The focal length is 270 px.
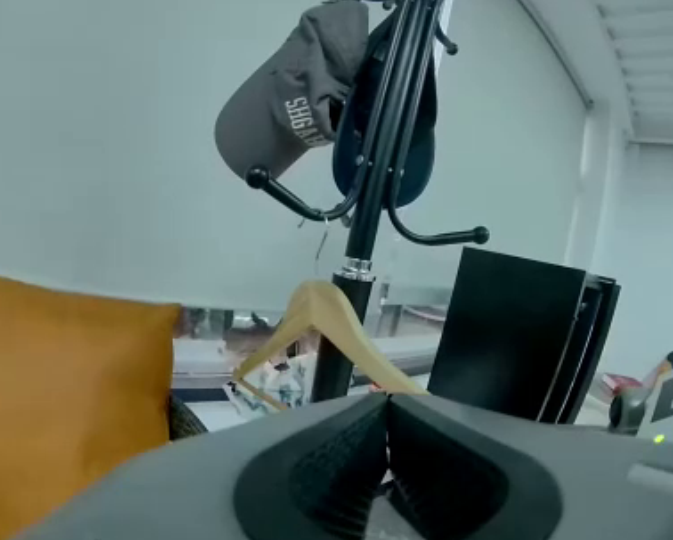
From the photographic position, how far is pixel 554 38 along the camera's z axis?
1.06 m

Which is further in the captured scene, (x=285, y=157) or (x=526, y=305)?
(x=526, y=305)

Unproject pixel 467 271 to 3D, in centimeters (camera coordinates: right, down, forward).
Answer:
(37.7, 0.6, 71.7)

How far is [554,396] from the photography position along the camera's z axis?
27.39 inches

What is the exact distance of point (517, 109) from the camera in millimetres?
1056

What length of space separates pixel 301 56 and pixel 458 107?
0.92m

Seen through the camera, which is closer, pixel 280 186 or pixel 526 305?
pixel 280 186

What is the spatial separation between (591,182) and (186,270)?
8.622 feet

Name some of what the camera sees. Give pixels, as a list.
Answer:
- hanger (332,330)

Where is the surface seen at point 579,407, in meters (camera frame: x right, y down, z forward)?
(0.813, 0.491, 0.637)

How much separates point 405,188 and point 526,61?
5.184 feet

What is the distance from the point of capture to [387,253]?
88.9cm

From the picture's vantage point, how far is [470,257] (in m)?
0.71

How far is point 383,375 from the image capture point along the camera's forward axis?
0.631 feet

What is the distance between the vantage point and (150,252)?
59.0 cm

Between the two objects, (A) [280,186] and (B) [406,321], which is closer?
(A) [280,186]

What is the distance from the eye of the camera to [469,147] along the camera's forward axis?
3.145ft

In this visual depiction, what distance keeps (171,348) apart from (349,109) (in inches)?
19.74
